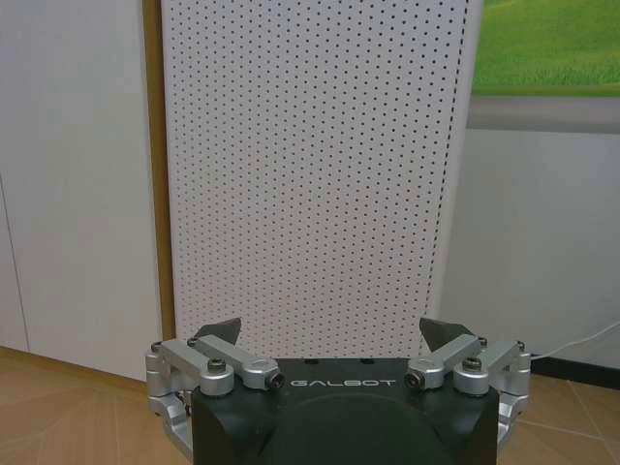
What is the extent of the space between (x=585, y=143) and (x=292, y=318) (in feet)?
2.824

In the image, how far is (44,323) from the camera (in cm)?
94.0

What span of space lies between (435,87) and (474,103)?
1.605 ft

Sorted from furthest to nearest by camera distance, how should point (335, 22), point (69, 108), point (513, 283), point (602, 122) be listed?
point (513, 283) > point (602, 122) > point (69, 108) > point (335, 22)

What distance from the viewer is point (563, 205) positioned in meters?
1.011

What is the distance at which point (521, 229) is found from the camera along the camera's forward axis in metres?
1.055

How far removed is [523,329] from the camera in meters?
1.119

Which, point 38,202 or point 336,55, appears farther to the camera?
point 38,202

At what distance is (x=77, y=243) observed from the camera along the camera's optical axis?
2.789 feet

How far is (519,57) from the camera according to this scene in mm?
958

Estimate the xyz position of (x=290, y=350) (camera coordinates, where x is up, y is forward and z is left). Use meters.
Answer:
(-0.230, 0.782, 0.043)

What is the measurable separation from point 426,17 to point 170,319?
76.7cm

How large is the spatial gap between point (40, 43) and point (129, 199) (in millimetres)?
347

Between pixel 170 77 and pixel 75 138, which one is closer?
pixel 170 77

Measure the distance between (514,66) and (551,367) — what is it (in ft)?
2.803

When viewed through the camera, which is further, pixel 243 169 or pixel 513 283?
pixel 513 283

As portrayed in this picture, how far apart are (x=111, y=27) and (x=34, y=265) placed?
22.66 inches

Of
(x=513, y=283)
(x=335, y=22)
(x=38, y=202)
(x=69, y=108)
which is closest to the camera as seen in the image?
(x=335, y=22)

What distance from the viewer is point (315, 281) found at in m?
0.729

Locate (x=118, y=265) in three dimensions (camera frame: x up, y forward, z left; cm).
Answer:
(-6.2, 83.5, 42.3)

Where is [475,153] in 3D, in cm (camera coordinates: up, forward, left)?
(23.1, 104.1, -44.8)

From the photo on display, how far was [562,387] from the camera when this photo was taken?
3.514 ft

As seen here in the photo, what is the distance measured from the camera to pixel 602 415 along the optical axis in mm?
971
